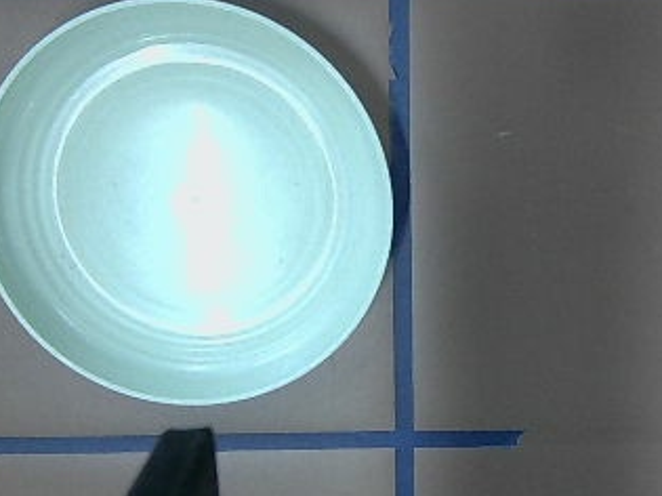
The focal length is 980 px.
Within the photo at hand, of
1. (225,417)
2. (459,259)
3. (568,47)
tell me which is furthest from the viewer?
(225,417)

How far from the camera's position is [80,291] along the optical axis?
1.665ft

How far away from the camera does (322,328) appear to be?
1.624 feet

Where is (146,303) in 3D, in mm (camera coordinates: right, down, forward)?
(-92, 28, 510)

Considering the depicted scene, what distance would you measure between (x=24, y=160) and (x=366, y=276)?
0.568ft

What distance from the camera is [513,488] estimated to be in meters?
0.530

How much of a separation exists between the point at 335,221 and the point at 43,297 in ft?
0.487

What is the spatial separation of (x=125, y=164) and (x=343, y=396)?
0.163m

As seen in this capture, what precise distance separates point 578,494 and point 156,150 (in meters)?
0.287

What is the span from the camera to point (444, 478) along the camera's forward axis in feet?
1.746

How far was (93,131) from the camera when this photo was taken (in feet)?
1.602

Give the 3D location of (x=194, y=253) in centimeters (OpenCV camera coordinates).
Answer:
(-6.7, 0.2, 50.2)

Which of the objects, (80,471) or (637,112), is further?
(80,471)

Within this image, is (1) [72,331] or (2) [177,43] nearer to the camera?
(2) [177,43]

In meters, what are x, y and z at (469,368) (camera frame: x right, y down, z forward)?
(0.073, 0.063, 0.513)

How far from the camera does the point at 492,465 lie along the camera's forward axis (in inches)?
20.78

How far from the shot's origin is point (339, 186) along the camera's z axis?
0.481 m

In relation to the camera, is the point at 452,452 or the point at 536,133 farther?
the point at 452,452

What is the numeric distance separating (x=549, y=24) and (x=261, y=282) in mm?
191

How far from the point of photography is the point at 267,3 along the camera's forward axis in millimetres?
469

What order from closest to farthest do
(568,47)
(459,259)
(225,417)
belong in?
1. (568,47)
2. (459,259)
3. (225,417)

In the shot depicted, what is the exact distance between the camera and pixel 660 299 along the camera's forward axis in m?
0.493

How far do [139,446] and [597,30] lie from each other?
1.053 ft
